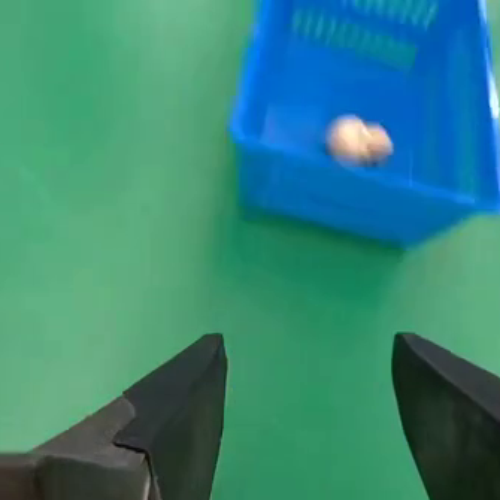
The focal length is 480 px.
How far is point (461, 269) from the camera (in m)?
0.244
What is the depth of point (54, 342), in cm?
17.9
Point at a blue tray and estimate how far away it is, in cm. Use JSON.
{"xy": [370, 103], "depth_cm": 28.2}
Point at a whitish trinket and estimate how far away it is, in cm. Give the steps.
Location: (357, 141)
Opposite edges: (327, 132), (390, 155)
Span in the image = √((390 − 327)² + (155 − 132)²) = 67 px
Actual span ≈ 3.5 cm
Depth = focal length × actual span / span in the image = 480 × 3.5 / 67 = 25.1 cm
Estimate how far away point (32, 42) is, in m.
0.248
